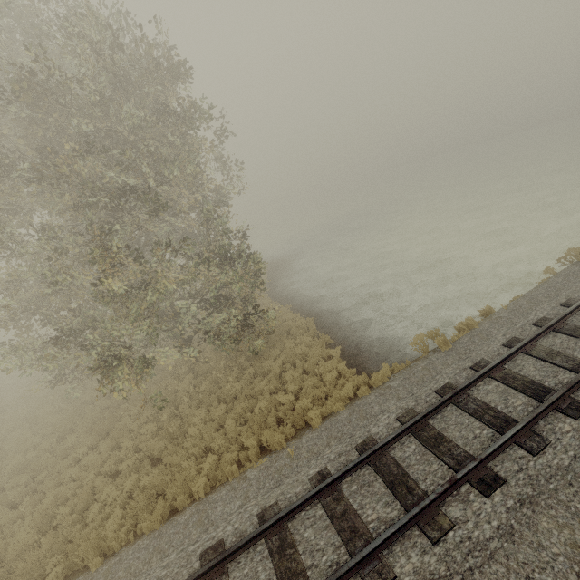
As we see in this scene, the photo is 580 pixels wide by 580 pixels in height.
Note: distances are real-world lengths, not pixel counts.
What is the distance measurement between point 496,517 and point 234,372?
33.6 ft

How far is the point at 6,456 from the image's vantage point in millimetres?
13164

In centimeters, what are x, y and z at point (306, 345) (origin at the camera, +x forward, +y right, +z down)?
(1384, 80, 266)

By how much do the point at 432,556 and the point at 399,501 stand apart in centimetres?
99

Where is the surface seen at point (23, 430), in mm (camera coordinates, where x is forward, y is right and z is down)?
(15445, -14215, 7457)

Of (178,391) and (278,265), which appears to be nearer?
(178,391)

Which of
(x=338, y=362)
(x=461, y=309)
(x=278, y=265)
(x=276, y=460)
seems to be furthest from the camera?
(x=278, y=265)

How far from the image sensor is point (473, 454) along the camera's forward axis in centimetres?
641

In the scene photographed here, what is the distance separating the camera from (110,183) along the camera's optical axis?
893 cm

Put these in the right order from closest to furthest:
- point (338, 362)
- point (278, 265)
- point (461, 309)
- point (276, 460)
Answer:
point (276, 460) < point (338, 362) < point (461, 309) < point (278, 265)

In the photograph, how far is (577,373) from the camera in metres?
7.27

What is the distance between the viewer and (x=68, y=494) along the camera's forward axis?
1007 centimetres

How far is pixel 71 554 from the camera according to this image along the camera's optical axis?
7.76 meters

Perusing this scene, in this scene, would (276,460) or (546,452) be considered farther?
(276,460)

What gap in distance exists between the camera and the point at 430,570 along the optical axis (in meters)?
4.98

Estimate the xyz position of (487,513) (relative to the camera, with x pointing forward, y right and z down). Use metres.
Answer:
(5.41, 3.68, 4.17)

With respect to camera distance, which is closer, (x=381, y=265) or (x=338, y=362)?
(x=338, y=362)

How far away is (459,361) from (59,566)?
12419mm

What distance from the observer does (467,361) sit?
8898 mm

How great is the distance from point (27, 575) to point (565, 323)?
16.8 meters
